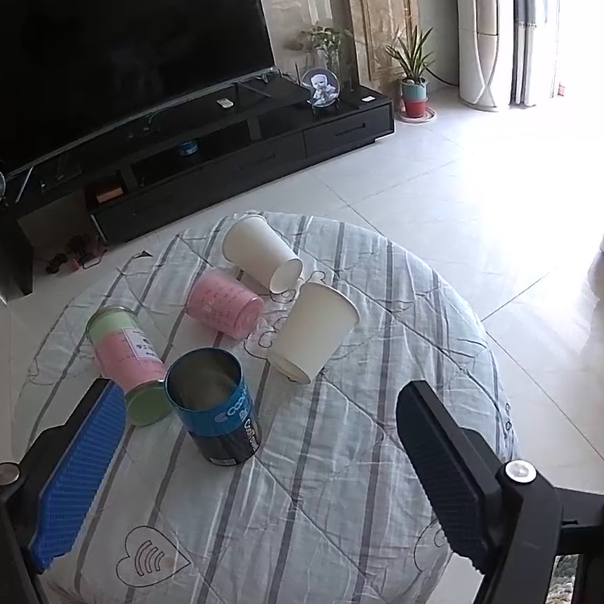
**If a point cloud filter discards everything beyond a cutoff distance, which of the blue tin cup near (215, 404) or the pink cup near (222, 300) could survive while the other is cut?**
the blue tin cup

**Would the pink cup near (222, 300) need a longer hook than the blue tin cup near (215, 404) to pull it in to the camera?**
yes

